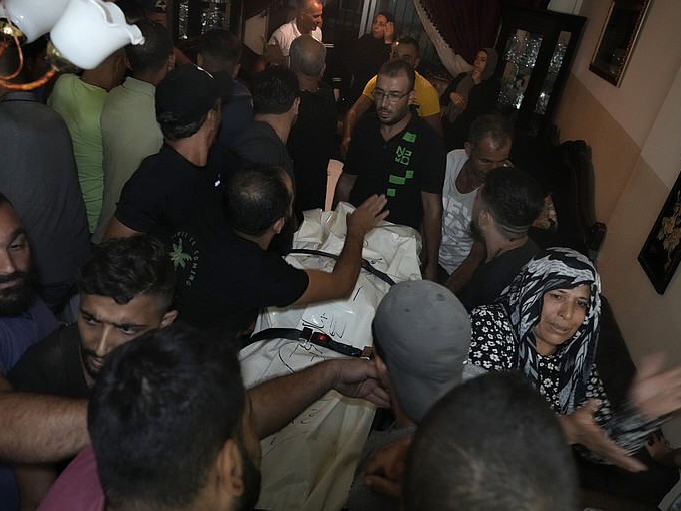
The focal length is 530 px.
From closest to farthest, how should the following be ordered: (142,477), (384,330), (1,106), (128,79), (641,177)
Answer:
(142,477)
(384,330)
(1,106)
(128,79)
(641,177)

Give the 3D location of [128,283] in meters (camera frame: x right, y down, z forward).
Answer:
(-0.55, 0.07, 1.35)

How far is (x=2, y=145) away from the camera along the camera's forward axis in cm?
185

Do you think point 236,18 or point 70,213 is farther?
point 236,18

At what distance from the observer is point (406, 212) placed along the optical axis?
281 centimetres

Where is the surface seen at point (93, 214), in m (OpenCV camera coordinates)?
(-1.22, -0.20, 2.58)

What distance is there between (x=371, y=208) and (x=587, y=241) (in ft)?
7.53

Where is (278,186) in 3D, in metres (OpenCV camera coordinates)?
(-0.21, -0.23, 1.78)

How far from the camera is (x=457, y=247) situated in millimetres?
2730

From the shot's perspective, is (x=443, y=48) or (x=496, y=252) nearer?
(x=496, y=252)

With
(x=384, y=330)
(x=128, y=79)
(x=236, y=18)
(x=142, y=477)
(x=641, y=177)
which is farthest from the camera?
(x=236, y=18)

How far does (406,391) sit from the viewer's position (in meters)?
1.15

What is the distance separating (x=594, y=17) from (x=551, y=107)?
0.95 m

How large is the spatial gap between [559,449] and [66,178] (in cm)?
202

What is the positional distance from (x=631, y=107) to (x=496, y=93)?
161 centimetres

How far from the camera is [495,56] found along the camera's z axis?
18.8ft

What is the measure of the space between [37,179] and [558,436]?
195cm

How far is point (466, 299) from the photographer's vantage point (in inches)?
87.6

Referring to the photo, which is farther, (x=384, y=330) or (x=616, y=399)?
(x=616, y=399)

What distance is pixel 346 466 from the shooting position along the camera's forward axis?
1526 mm

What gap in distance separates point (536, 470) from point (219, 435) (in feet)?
1.50

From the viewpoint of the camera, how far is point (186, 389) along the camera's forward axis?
82cm

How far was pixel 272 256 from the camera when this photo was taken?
1769 millimetres
